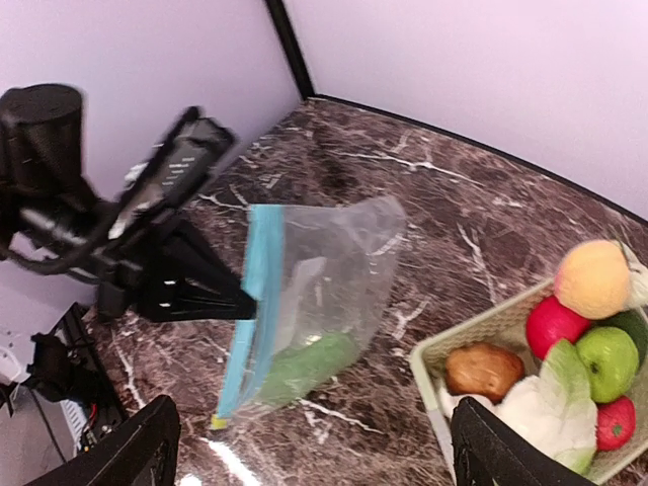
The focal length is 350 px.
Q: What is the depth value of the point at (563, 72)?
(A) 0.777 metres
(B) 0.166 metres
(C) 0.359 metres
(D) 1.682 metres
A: C
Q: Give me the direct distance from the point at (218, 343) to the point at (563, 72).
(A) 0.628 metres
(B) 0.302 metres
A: A
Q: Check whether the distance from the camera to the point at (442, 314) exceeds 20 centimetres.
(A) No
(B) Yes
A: B
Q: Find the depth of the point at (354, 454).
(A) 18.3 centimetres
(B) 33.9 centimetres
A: B
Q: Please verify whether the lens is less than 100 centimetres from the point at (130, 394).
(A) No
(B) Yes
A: B
